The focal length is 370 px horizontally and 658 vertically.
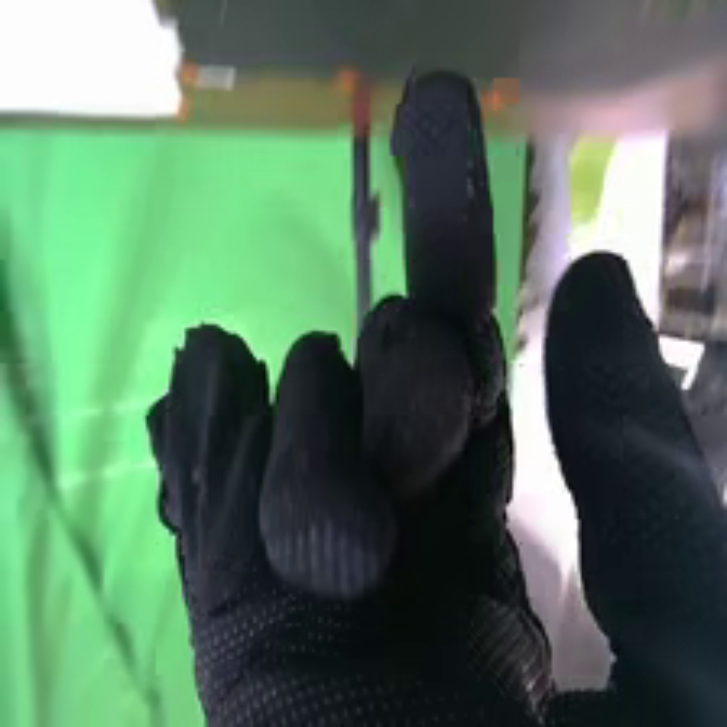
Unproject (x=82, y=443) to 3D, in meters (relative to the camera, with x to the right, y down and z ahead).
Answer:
(-0.842, 0.136, 1.075)

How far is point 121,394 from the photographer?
3.598 ft

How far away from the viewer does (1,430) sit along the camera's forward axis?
100.4 centimetres

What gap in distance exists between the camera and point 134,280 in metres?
1.084

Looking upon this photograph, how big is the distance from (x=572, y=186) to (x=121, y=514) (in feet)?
9.273

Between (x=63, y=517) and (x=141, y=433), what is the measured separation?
24.6cm

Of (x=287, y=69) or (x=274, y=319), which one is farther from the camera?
(x=274, y=319)

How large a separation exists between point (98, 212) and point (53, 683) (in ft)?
2.627

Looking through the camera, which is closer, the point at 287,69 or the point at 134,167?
the point at 287,69

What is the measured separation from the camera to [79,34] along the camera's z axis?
20.5 cm

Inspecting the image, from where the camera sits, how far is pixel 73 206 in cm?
102.6

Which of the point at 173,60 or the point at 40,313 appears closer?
the point at 173,60

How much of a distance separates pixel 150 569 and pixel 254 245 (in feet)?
2.179

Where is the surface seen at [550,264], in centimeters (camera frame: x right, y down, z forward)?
(133.2, -39.7, 265.6)

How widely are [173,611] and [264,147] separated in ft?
2.920

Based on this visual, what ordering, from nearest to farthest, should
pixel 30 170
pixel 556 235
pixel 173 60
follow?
pixel 173 60
pixel 30 170
pixel 556 235

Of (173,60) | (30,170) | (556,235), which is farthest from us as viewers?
(556,235)

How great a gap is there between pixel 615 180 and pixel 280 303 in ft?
8.612

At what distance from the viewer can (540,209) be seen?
2591 mm

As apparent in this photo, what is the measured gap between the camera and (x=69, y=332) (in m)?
1.051

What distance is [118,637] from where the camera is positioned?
1137 millimetres

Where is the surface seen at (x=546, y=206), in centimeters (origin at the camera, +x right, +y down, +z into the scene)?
(128.2, -62.3, 260.1)

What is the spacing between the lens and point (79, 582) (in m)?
1.092
